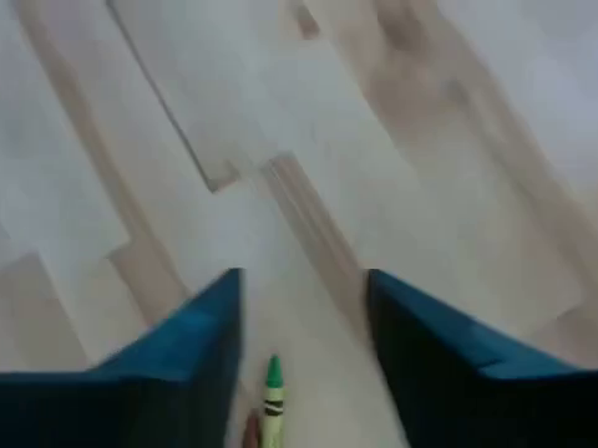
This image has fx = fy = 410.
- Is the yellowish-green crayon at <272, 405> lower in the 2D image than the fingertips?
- Yes.
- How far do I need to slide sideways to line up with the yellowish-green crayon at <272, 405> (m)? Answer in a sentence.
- The left/right displacement of the yellowish-green crayon at <272, 405> relative to the tool tip is 0.012 m to the left.
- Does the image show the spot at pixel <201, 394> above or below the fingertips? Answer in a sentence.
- The spot at pixel <201, 394> appears below the fingertips in the image.
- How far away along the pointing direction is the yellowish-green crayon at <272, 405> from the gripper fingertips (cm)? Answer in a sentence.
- The forward offset of the yellowish-green crayon at <272, 405> from the gripper's fingertips along the gripper's axis is 4.2 cm.
